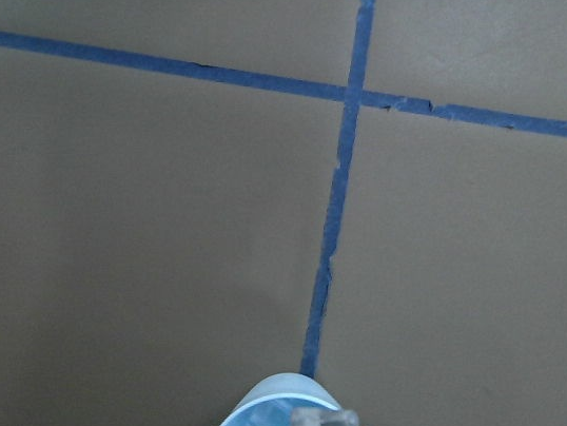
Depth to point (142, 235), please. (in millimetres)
Looks like 291 millimetres.
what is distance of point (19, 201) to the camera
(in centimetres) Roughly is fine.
29 centimetres or so.
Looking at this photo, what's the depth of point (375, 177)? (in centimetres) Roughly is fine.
29 centimetres, roughly.
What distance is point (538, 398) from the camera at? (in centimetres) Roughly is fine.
Roughly 28 centimetres from the viewpoint.
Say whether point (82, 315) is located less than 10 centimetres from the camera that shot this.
No
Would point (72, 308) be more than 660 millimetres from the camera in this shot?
No
